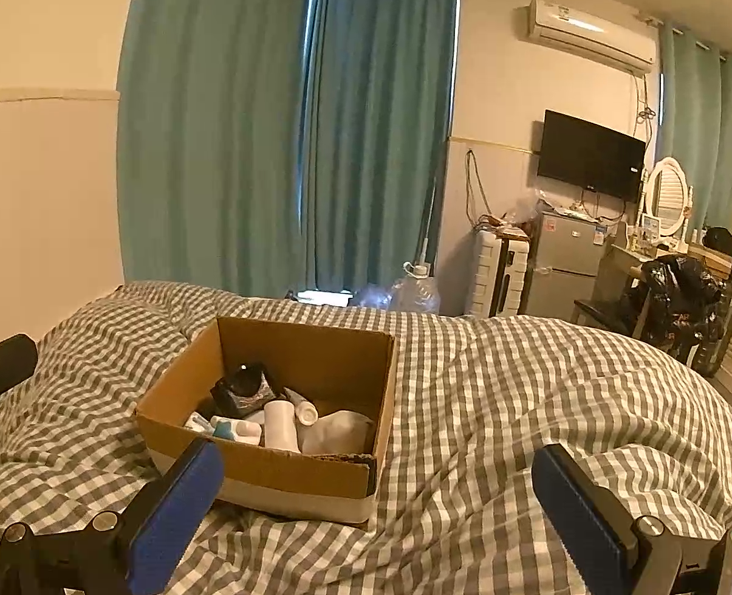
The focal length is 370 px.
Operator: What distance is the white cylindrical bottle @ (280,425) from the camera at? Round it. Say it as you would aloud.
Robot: Fourteen inches
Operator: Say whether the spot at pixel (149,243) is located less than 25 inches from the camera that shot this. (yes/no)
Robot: No
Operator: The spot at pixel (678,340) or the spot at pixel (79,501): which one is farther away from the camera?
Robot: The spot at pixel (678,340)
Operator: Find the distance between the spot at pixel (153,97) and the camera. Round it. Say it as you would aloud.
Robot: Thirty-seven inches
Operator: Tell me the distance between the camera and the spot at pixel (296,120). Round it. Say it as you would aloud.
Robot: Eighty-seven inches
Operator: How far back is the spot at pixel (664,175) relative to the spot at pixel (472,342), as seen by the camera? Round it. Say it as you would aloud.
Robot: Forty-eight inches
